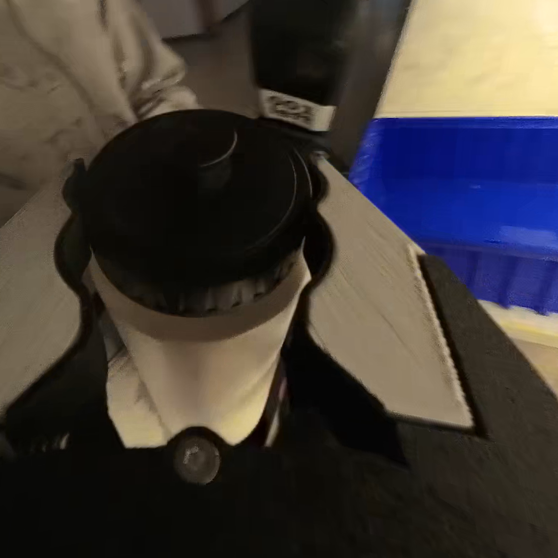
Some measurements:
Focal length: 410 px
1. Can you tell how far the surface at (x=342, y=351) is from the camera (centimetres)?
7.7 centimetres
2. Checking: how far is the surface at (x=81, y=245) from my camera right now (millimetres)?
95 millimetres
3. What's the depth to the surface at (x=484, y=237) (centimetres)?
59.6 centimetres
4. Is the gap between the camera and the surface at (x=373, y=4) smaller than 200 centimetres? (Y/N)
N
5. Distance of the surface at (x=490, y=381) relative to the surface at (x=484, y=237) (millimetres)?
573 millimetres
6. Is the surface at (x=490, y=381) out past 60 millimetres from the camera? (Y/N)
Y
